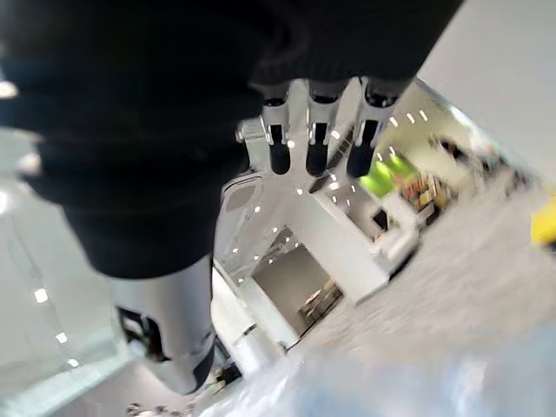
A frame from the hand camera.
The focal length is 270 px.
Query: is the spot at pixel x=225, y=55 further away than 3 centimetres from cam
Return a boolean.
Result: true
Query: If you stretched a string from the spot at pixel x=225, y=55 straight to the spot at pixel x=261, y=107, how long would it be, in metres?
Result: about 0.015 metres
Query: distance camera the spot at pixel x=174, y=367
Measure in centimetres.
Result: about 7.4 centimetres
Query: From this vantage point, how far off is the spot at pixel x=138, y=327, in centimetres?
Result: about 6.6 centimetres
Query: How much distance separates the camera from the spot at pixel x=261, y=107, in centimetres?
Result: about 5.6 centimetres
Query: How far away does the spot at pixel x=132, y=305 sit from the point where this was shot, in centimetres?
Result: about 6.2 centimetres
